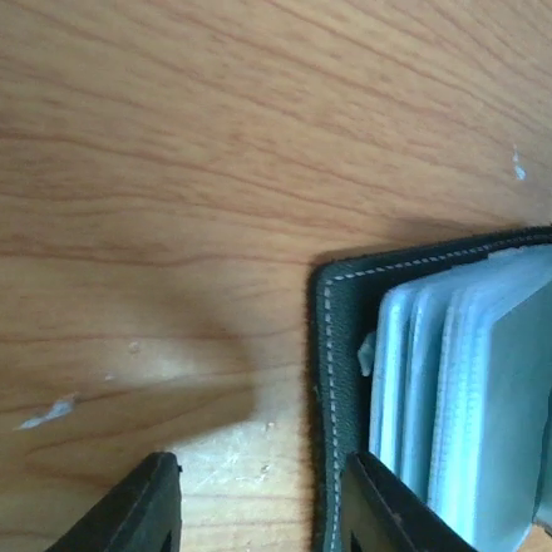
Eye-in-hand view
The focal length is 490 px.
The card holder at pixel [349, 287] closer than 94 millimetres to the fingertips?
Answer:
Yep.
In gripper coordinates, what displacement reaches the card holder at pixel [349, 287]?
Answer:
Right by 19 millimetres / up by 30 millimetres / forward by 27 millimetres.
